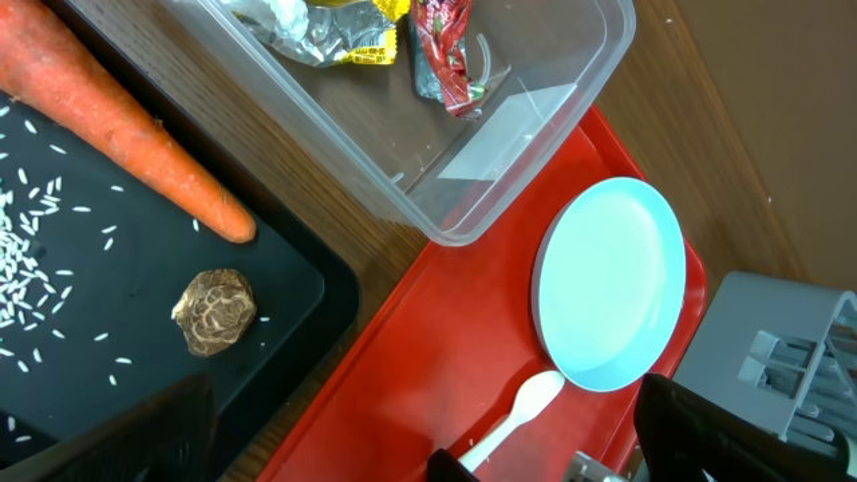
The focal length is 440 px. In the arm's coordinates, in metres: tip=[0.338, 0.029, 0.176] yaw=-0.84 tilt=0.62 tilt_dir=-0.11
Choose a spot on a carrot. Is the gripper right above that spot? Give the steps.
Carrot: pixel (55, 78)
Spot straight below the gripper: (282, 282)
Error right in the image ≈ -0.095 m
Error up in the image ≈ 0.096 m
Image right, in the arm's axes = (cos(yaw), sin(yaw)) = (cos(-0.84), sin(-0.84)) = (0.667, -0.745)
Image up, in the arm's axes = (-sin(yaw), cos(yaw)) = (0.745, 0.667)
Move = error right × image right + error up × image up = -0.095 × (0.667, -0.745) + 0.096 × (0.745, 0.667) = (0.008, 0.135) m
Target = tip + move = (0.338, 0.029) + (0.008, 0.135) = (0.346, 0.164) m
Length of the move = √(0.008² + 0.135²) = 0.135 m
Lined up (within 0.02 m)? 0.135 ≥ 0.02, so no
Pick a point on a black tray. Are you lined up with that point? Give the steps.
Black tray: pixel (141, 273)
Spot straight below the gripper: (282, 282)
Error right in the image ≈ -0.071 m
Error up in the image ≈ 0.009 m
Image right, in the arm's axes = (cos(yaw), sin(yaw)) = (cos(-0.84), sin(-0.84)) = (0.667, -0.745)
Image up, in the arm's axes = (-sin(yaw), cos(yaw)) = (0.745, 0.667)
Move = error right × image right + error up × image up = -0.071 × (0.667, -0.745) + 0.009 × (0.745, 0.667) = (-0.041, 0.059) m
Target = tip + move = (0.338, 0.029) + (-0.041, 0.059) = (0.297, 0.088) m
Length of the move = √((-0.041)² + 0.059²) = 0.072 m
Lined up (within 0.02 m)? 0.072 ≥ 0.02, so no
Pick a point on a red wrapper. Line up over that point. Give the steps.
Red wrapper: pixel (435, 22)
Spot straight below the gripper: (282, 282)
Error right in the image ≈ 0.094 m
Error up in the image ≈ 0.165 m
Image right, in the arm's axes = (cos(yaw), sin(yaw)) = (cos(-0.84), sin(-0.84)) = (0.667, -0.745)
Image up, in the arm's axes = (-sin(yaw), cos(yaw)) = (0.745, 0.667)
Move = error right × image right + error up × image up = 0.094 × (0.667, -0.745) + 0.165 × (0.745, 0.667) = (0.186, 0.040) m
Target = tip + move = (0.338, 0.029) + (0.186, 0.040) = (0.524, 0.069) m
Length of the move = √(0.186² + 0.040²) = 0.190 m
Lined up to begin with (within 0.02 m)? 0.190 ≥ 0.02, so no
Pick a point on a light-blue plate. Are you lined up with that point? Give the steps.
Light-blue plate: pixel (611, 269)
Spot straight below the gripper: (282, 282)
Error right in the image ≈ 0.286 m
Error up in the image ≈ -0.007 m (measured parallel to the ground, though from here the point appears above the landing spot)
Image right, in the arm's axes = (cos(yaw), sin(yaw)) = (cos(-0.84), sin(-0.84)) = (0.667, -0.745)
Image up, in the arm's axes = (-sin(yaw), cos(yaw)) = (0.745, 0.667)
Move = error right × image right + error up × image up = 0.286 × (0.667, -0.745) + (-0.007) × (0.745, 0.667) = (0.186, -0.218) m
Target = tip + move = (0.338, 0.029) + (0.186, -0.218) = (0.524, -0.189) m
Length of the move = √(0.186² + (-0.218)²) = 0.287 m
Lined up (within 0.02 m)? 0.287 ≥ 0.02, so no
